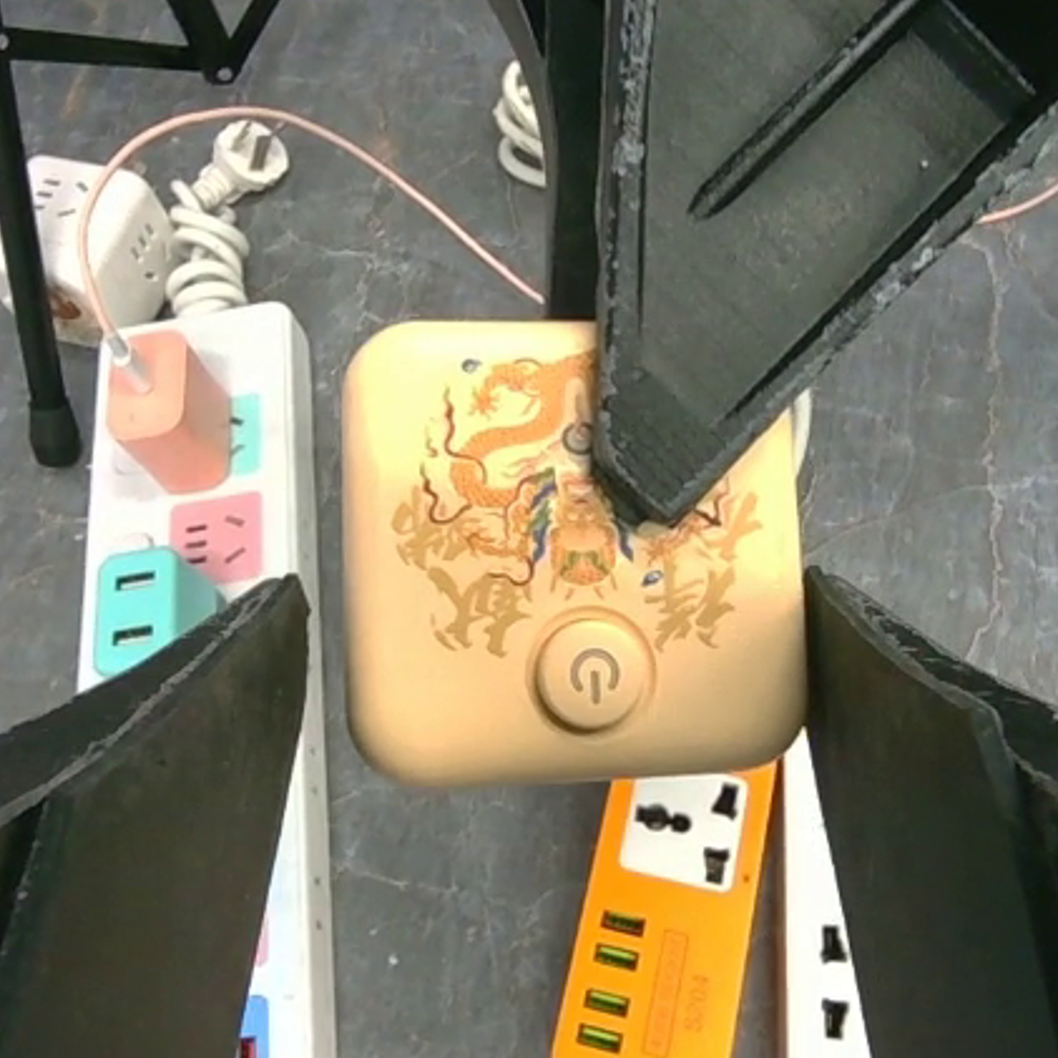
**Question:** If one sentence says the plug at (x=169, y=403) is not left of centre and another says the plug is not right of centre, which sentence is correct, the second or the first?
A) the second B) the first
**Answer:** A

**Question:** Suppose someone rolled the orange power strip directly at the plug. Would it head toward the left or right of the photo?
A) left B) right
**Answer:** A

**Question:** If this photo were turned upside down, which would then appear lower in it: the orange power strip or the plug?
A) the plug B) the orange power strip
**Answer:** A

